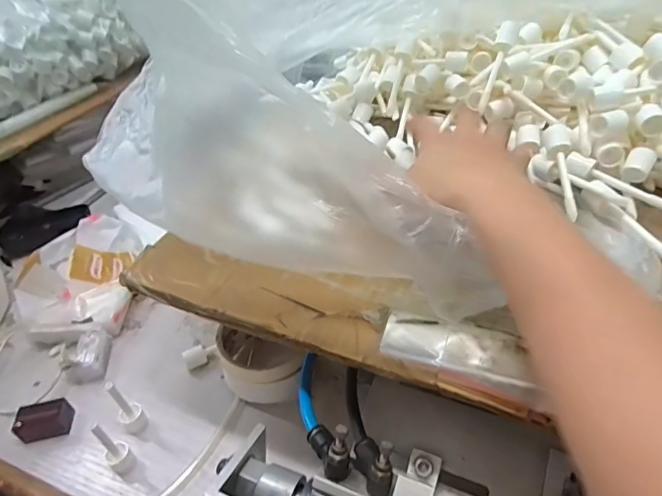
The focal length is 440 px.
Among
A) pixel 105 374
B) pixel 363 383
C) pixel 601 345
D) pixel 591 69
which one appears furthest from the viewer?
pixel 105 374

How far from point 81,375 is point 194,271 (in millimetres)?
197

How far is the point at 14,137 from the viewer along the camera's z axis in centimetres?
58.1

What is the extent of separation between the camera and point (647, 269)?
0.930ft

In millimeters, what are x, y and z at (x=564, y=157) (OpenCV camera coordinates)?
(187, -72, 347)

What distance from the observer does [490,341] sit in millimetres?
240

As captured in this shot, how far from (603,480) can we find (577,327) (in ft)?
0.19

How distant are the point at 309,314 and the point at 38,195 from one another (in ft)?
2.07

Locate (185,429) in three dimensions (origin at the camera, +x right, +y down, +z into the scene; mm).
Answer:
(-129, 161, 389)

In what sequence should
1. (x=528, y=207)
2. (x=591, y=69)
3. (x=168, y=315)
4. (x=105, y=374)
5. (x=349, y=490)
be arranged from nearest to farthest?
(x=528, y=207), (x=349, y=490), (x=591, y=69), (x=105, y=374), (x=168, y=315)

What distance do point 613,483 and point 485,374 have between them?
0.08 metres

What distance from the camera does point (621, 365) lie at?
6.43 inches

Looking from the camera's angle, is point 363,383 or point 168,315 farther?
point 168,315

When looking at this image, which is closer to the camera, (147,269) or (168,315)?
(147,269)

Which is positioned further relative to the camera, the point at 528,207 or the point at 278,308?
the point at 278,308

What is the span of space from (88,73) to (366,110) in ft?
1.51

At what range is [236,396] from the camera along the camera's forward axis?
40.0 centimetres

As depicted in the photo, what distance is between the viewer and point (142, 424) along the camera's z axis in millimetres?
394

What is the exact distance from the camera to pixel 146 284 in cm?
32.6

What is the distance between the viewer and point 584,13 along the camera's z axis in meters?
0.38

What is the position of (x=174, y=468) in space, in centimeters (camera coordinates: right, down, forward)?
(-12.9, 18.1, 36.1)

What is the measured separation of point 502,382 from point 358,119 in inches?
12.05

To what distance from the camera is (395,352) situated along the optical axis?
24.8cm
